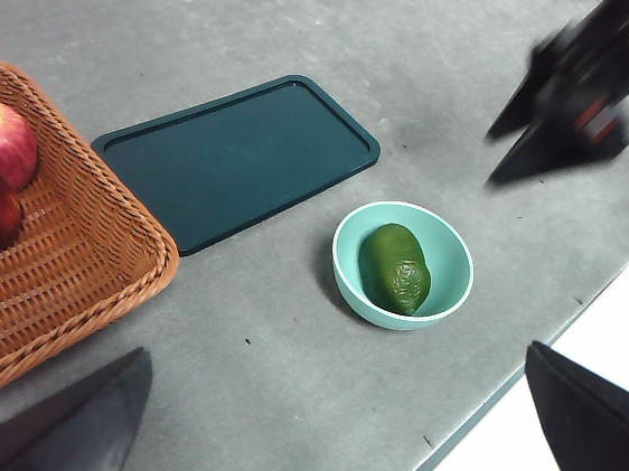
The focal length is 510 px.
Where would you grab the wicker basket at (92,255), its left or right side, to pull it in toward the middle of the image? Right
Turning the picture 90 degrees clockwise into portrait, which half would hold the wicker basket at (92,255), the top or bottom? Top
